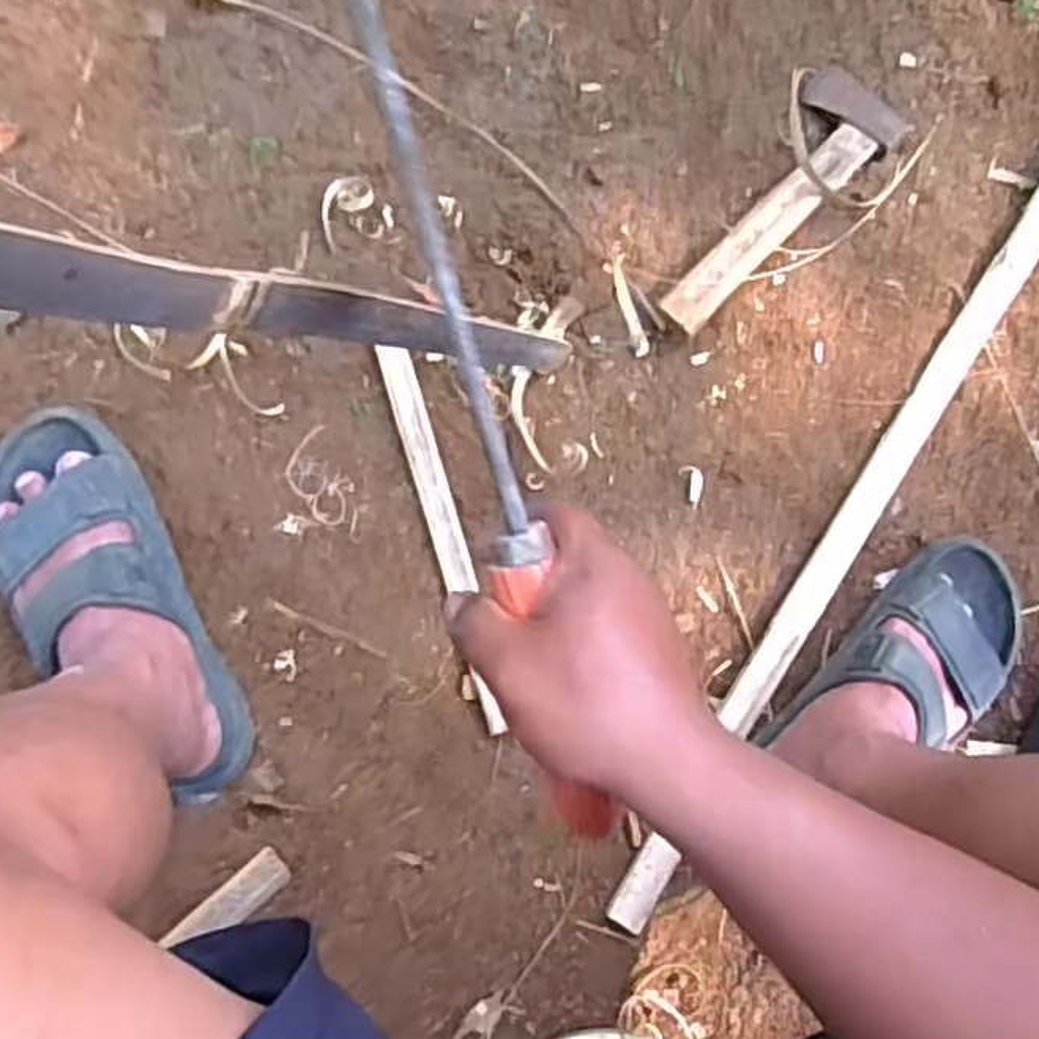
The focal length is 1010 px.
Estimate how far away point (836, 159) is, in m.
0.81
